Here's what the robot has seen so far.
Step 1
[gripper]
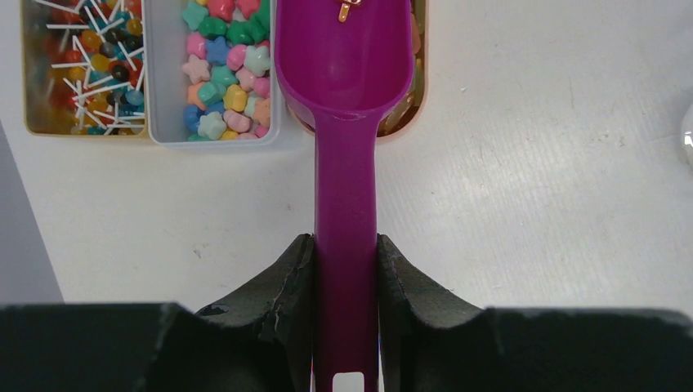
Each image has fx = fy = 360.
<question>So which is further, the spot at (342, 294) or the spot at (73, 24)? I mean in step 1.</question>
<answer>That's the spot at (73, 24).</answer>
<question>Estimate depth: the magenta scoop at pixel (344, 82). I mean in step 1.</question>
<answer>Roughly 15.7 centimeters from the viewpoint.</answer>
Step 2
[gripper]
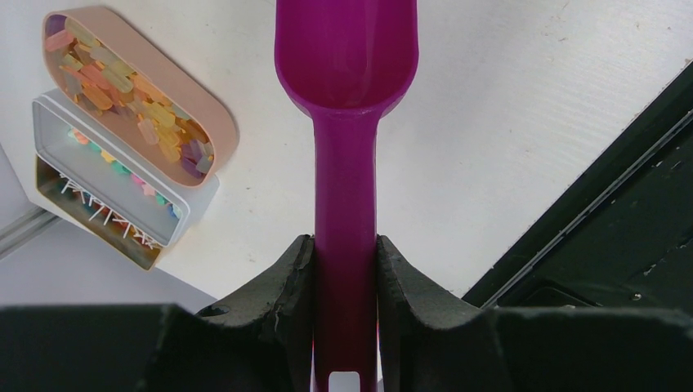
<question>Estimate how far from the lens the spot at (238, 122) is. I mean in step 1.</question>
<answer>I'd estimate 28.3 centimeters.</answer>
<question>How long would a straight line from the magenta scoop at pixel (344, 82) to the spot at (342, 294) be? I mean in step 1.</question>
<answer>Around 9.4 centimeters.</answer>
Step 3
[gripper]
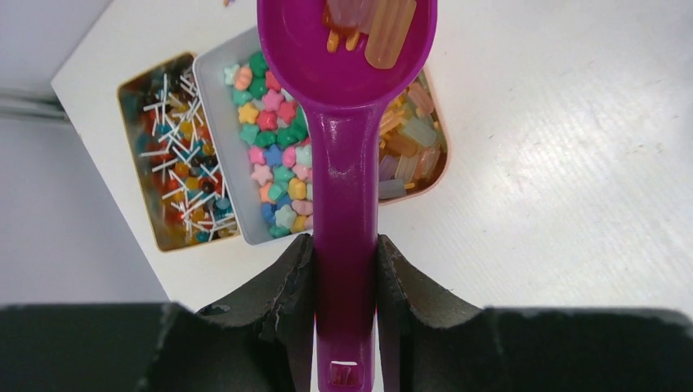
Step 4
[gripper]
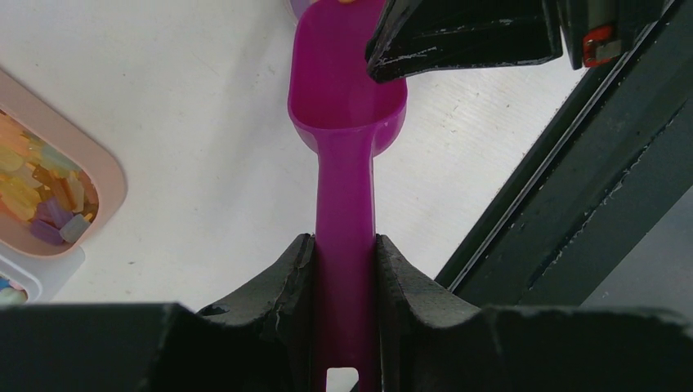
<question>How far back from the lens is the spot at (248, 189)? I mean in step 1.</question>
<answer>The spot at (248, 189) sits about 30.7 centimeters away.</answer>
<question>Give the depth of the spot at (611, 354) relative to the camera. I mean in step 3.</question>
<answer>Looks like 3.0 centimeters.</answer>
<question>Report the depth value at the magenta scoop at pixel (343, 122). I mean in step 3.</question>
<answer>It's about 11.2 centimeters away.</answer>
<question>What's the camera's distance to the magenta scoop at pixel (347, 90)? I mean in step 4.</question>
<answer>Approximately 17.5 centimeters.</answer>
